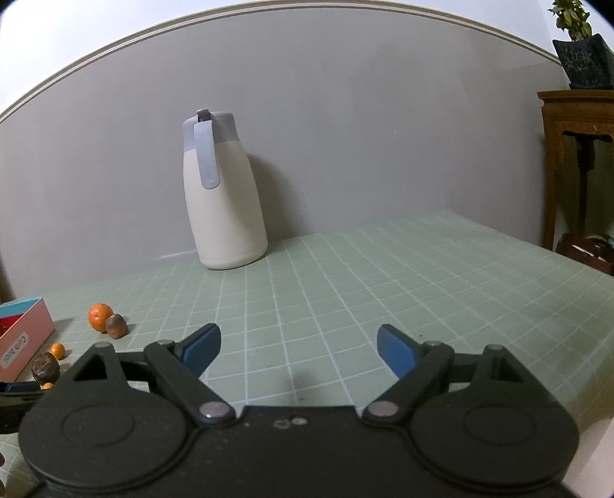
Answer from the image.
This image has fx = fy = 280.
The distance from the camera to the point at (401, 295) is 31.1 cm.
Straight-line distance, the point at (397, 89) to the point at (173, 284): 62.0 cm.
The depth of the point at (233, 67) exceeds that of the point at (127, 306) by 9.0 cm.
The point at (350, 71) is at a depth of 51.8 cm.
